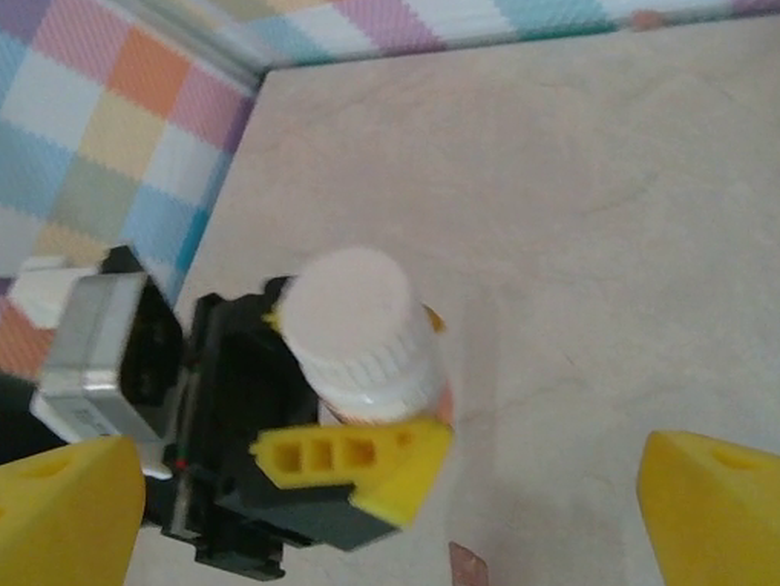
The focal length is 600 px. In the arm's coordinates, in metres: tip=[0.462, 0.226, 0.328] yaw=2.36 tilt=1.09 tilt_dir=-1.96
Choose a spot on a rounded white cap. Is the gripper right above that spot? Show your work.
Rounded white cap: at (356, 329)
Going straight down, the gripper lands at: (751, 533)
Offset right in the image ≈ -0.044 m
Offset up in the image ≈ 0.045 m
Image right, in the arm's axes = (cos(yaw), sin(yaw)) = (cos(2.36), sin(2.36)) = (-0.710, 0.704)
Image up, in the arm's axes = (-sin(yaw), cos(yaw)) = (-0.704, -0.710)
Move = offset right · image right + offset up · image up = -0.044 · (-0.710, 0.704) + 0.045 · (-0.704, -0.710) = (0.000, -0.063) m
Target = tip + move = (0.462, 0.226) + (0.000, -0.063) = (0.462, 0.163) m
Length of the move = √(0.000² + (-0.063)²) = 0.063 m
Lined up (within 0.02 m)? 0.063 ≥ 0.02, so no
